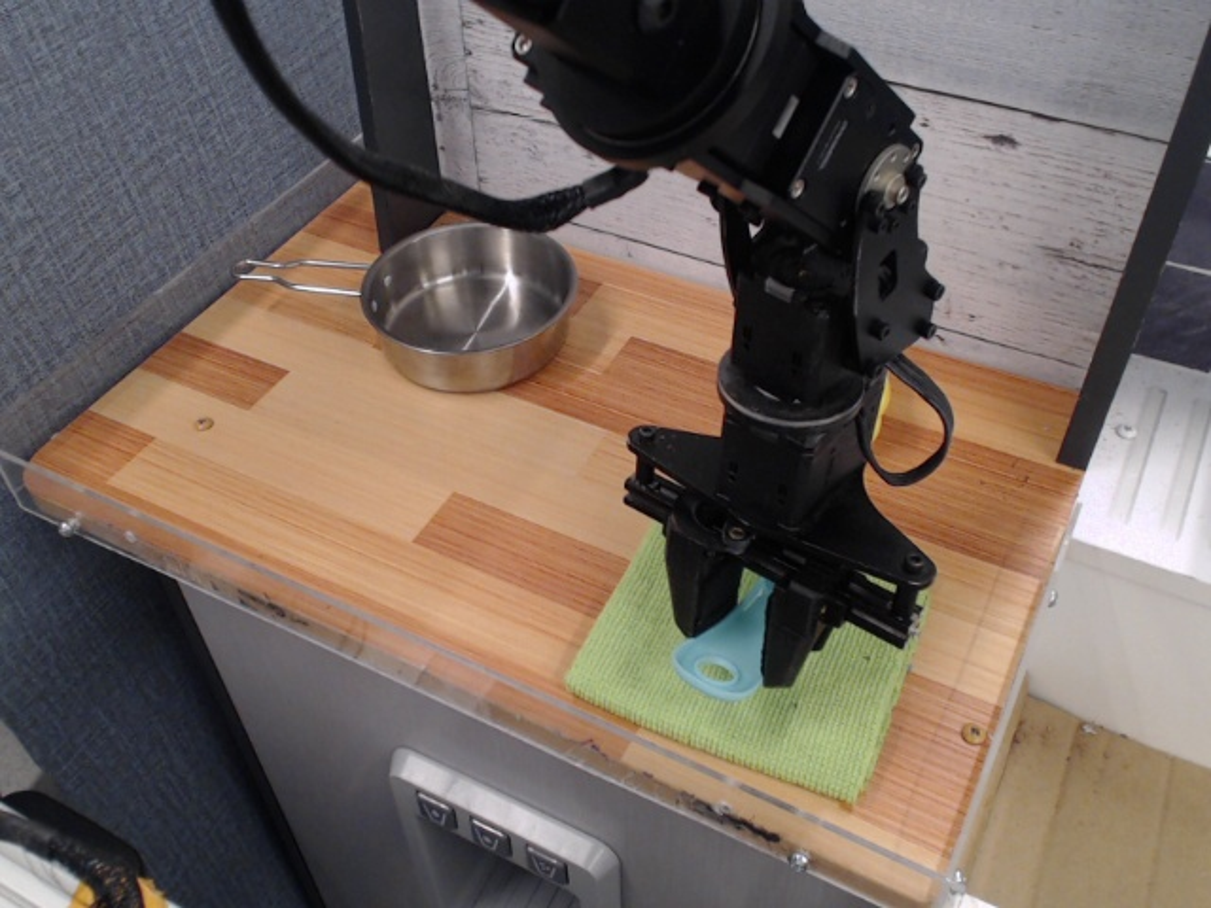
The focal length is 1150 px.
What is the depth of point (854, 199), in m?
0.255
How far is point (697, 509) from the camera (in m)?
0.359
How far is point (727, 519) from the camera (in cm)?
36.2
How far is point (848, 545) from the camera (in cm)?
32.9
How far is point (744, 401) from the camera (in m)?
0.305
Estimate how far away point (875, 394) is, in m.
0.336
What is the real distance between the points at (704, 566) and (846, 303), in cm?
11.0
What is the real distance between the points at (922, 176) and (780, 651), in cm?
15.6
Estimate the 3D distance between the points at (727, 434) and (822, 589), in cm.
5.4
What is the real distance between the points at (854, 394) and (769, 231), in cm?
4.9
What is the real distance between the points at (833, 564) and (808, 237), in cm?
11.8
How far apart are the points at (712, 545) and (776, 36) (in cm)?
19.3
